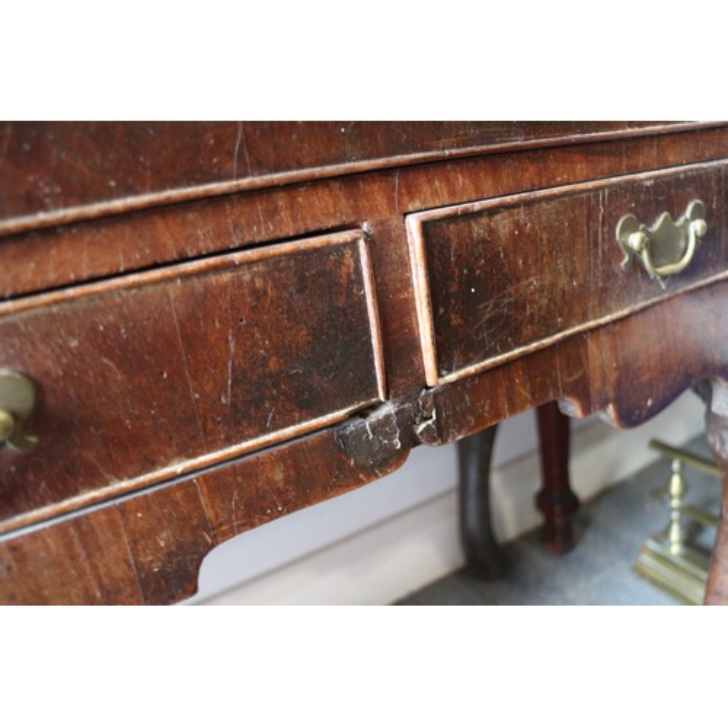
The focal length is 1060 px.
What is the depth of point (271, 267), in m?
1.231
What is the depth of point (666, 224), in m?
1.435
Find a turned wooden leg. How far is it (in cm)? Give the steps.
Location: (555, 479)
Opposite edges: (551, 402), (559, 552)
Span in the image = sqrt((559 - 551)^2 + (552 - 402)^2) = 150 px
Real span: about 29.8 cm
Distance from the camera = focal length * real span / span in the image = 1060 * 29.8 / 150 = 210.6 cm
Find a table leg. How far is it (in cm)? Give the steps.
Location: (478, 505)
Opposite edges: (473, 434), (484, 577)
Span in the image = sqrt((484 - 473)^2 + (577 - 434)^2) = 143 px
Real span: about 28.1 cm
Distance from the camera = focal length * real span / span in the image = 1060 * 28.1 / 143 = 208.3 cm
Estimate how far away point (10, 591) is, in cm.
120.2
